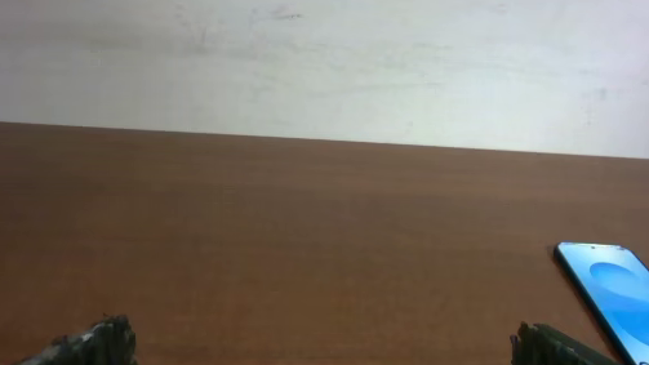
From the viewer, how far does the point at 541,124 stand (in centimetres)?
61.5

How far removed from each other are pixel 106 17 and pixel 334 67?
307 millimetres

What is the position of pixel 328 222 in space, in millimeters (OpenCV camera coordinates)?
(4, 42, 441)

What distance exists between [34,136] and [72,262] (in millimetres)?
324

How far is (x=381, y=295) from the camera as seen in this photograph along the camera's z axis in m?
0.35

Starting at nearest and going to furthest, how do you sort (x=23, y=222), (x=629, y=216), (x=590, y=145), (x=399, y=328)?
(x=399, y=328) → (x=23, y=222) → (x=629, y=216) → (x=590, y=145)

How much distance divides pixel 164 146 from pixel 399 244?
359mm

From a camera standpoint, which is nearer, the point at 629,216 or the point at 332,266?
the point at 332,266

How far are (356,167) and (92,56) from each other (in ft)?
1.29

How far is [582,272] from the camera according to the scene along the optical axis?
0.38 metres

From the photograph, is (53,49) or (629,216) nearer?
(629,216)

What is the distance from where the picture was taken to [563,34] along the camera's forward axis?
0.55 metres

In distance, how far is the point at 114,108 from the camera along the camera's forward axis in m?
0.62

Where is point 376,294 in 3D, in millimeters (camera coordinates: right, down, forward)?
(43, 94, 348)

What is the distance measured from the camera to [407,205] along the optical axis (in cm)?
47.9

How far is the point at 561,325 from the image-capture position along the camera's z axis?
12.89 inches

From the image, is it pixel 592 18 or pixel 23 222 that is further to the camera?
pixel 592 18

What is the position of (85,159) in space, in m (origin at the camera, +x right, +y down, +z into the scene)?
(-0.304, -0.029, 0.537)

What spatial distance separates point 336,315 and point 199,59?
41.2 centimetres

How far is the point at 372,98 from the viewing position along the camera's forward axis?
60.1 centimetres

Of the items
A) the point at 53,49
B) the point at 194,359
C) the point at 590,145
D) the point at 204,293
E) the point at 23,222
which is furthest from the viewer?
the point at 590,145

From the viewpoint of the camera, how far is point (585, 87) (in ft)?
1.93

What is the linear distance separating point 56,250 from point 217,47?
32.7 cm
